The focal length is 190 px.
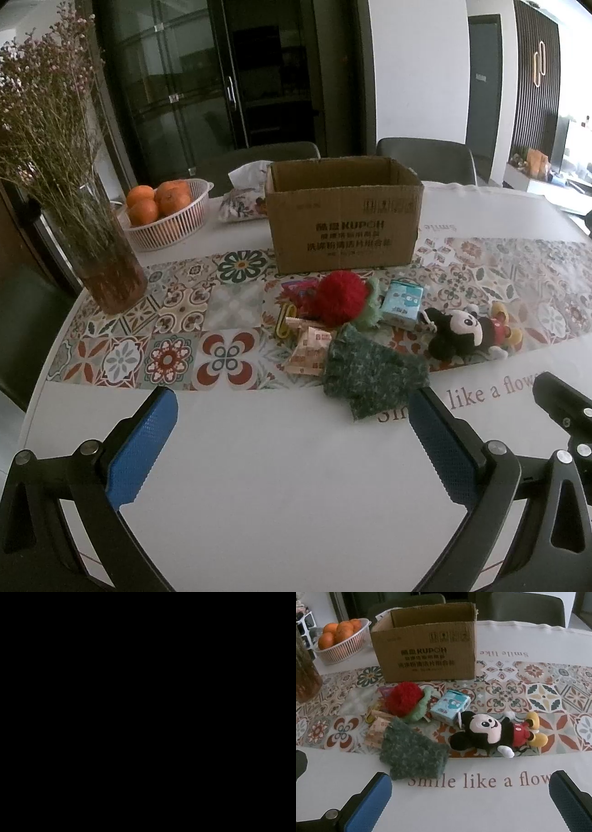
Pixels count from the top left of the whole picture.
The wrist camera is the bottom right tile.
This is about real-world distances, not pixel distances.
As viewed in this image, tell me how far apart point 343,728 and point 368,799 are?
0.384 m

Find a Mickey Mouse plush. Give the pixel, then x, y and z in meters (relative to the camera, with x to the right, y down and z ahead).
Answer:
(495, 732), at (0.083, 0.033, 0.299)

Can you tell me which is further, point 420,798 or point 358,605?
point 358,605

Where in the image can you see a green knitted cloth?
(413, 749)

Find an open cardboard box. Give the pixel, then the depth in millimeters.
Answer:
(427, 647), 398 millimeters

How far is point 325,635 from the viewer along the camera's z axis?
0.560 meters

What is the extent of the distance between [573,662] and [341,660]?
2.653 feet

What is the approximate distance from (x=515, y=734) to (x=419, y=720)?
0.195 m

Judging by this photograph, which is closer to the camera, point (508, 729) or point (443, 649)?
point (508, 729)

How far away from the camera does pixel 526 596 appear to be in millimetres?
677

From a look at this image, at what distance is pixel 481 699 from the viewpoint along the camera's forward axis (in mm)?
414

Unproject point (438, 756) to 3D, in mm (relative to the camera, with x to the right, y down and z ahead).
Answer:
(-9, 70, 297)

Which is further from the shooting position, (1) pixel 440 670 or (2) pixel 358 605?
(2) pixel 358 605

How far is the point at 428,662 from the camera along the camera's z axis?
0.428 metres

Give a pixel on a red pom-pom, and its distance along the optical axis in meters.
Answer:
[404, 696], 0.359 meters

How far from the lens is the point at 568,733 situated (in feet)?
1.069

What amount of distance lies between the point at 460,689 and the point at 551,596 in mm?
690

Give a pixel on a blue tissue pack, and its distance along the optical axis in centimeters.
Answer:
[451, 706], 37.3 centimeters

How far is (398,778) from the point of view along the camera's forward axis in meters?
0.300

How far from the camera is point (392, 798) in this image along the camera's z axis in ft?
0.961

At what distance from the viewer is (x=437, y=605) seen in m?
0.454

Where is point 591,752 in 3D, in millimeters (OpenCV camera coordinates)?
(287, 79, 286)
